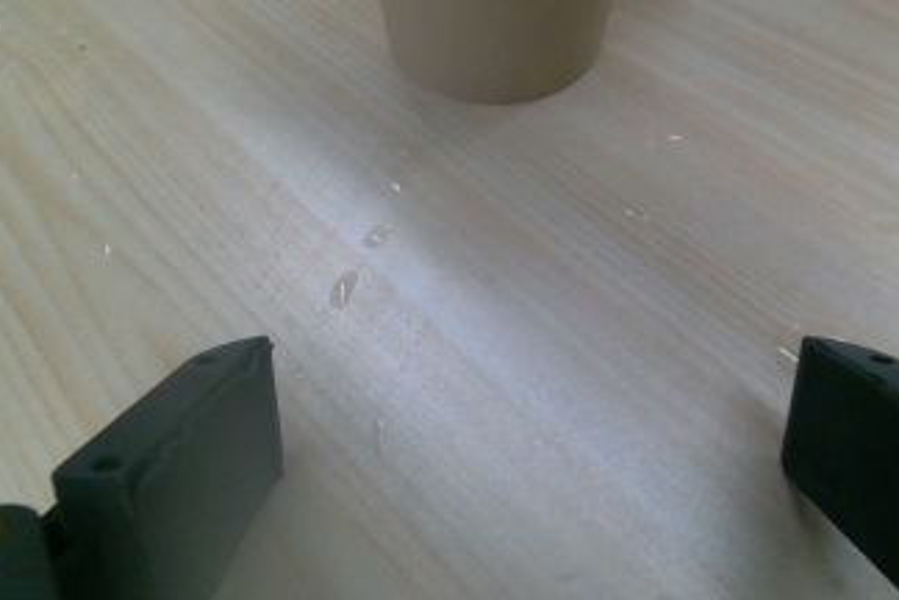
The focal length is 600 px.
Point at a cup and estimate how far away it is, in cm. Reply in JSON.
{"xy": [495, 51], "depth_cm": 12.7}
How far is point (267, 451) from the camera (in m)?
0.09
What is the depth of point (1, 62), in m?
0.15
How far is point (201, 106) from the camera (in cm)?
14.2
